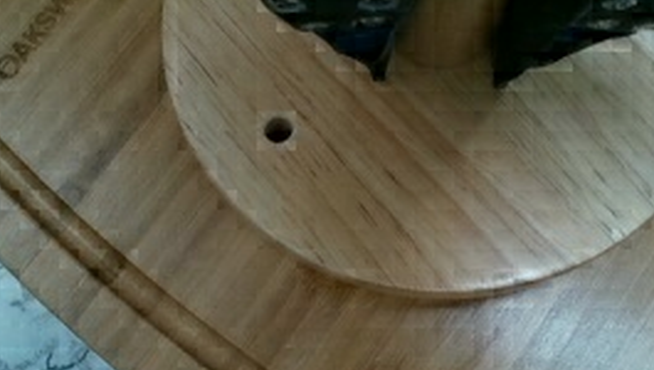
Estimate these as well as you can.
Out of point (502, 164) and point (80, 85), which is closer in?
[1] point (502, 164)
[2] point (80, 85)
[1]
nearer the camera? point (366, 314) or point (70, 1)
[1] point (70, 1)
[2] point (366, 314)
[2]
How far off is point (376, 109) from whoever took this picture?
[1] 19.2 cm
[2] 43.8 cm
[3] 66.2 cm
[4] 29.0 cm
[1]
